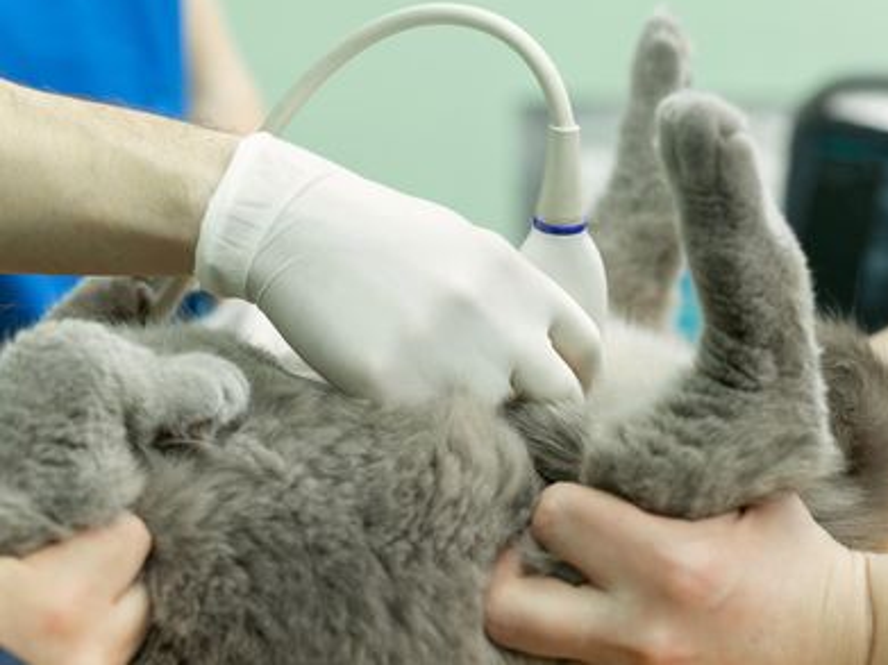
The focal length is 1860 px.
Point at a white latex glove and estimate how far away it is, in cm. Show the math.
Location: (387, 284)
Edge pixels: (210, 203), (587, 375)
Size in the image = √((587 − 210)² + (375 − 203)²) = 414 px
Actual size ≈ 17.4 cm
Distance = focal length × actual size / size in the image = 1860 × 17.4 / 414 = 78.2 cm
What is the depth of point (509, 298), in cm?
77.6
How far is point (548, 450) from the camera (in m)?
0.779
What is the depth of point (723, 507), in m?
0.749
